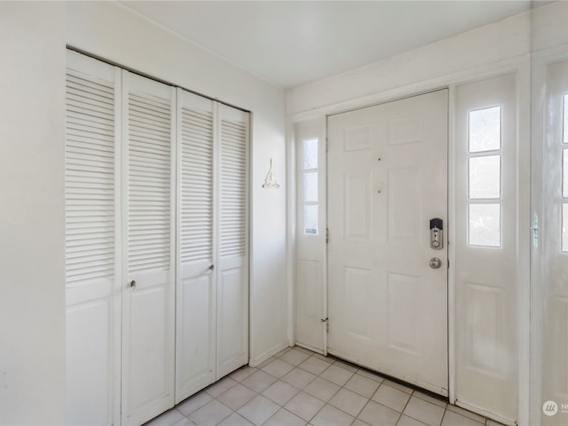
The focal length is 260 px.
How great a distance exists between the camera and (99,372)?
1.40 meters

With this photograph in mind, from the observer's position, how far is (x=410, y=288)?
1797 millimetres

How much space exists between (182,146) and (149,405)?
1.60m

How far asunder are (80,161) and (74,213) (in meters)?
0.26

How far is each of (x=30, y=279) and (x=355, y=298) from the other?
1906mm

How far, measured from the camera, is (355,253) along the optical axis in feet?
6.78

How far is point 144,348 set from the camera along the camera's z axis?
5.16 feet

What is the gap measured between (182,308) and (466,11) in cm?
243

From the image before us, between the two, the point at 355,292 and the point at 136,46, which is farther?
the point at 355,292

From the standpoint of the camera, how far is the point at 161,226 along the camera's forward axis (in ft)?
5.41

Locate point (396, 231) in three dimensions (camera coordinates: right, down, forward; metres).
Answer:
(0.83, 0.14, 1.85)

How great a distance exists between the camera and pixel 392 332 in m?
1.88

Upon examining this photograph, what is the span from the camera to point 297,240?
242cm

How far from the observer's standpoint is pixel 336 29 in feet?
5.06

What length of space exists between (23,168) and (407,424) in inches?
84.9

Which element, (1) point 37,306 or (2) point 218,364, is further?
(2) point 218,364

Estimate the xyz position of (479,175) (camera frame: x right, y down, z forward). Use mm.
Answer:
(1208, -234, 1532)

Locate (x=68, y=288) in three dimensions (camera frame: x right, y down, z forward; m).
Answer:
(-1.03, 0.36, 1.30)

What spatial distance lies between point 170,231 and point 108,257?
353 mm

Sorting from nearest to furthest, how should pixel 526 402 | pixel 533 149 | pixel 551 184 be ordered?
pixel 551 184
pixel 533 149
pixel 526 402

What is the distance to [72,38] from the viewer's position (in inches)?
49.5

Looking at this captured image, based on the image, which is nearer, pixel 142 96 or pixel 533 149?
pixel 533 149

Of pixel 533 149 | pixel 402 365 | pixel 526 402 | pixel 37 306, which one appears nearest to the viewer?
pixel 533 149
